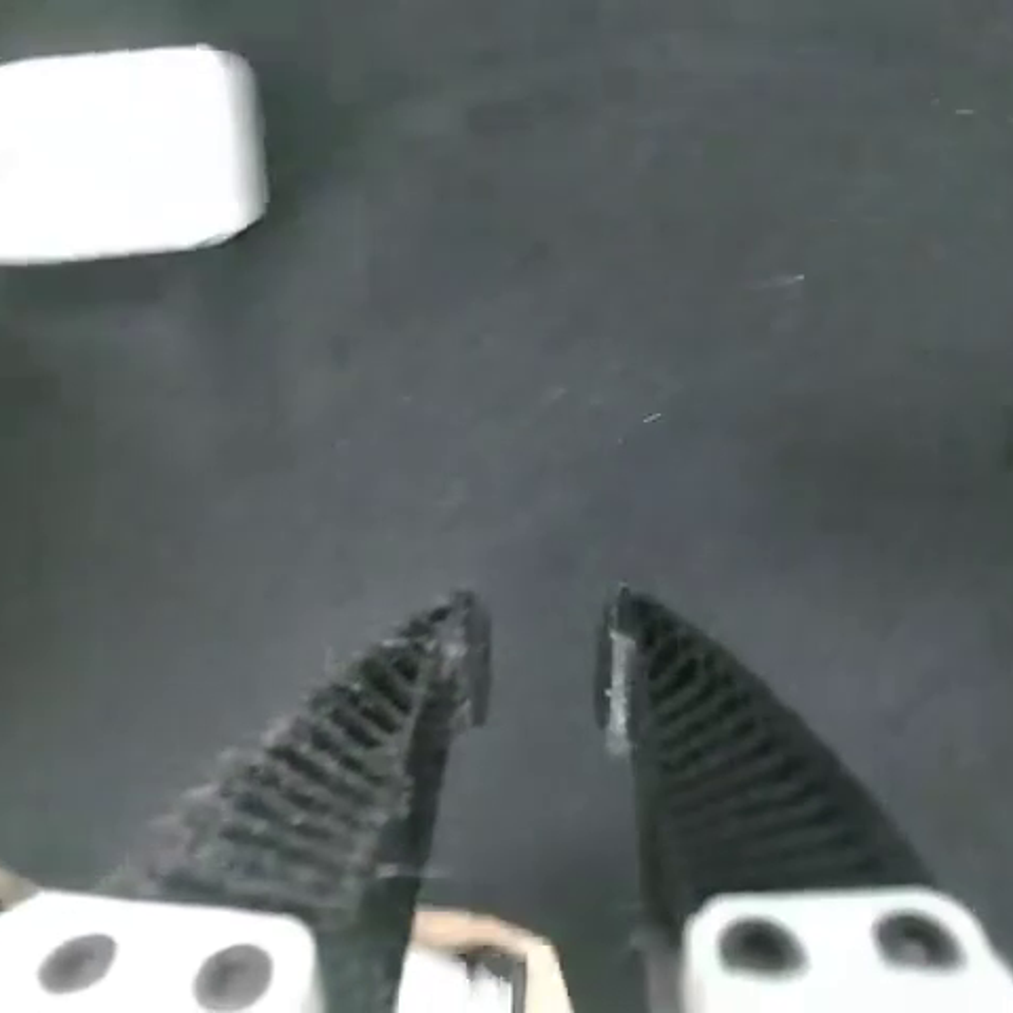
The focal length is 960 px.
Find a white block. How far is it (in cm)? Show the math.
Position in the image: (93, 153)
Edge pixels: (74, 56), (93, 257)
Apparent size = sqrt((93 - 74)^2 + (257 - 56)^2) = 202 px
Real size ≈ 3.6 cm
Depth = focal length * real size / apparent size = 960 * 3.6 / 202 = 17.1 cm
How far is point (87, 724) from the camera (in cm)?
22.2
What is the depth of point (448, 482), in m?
0.205
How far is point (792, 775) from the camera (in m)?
0.097
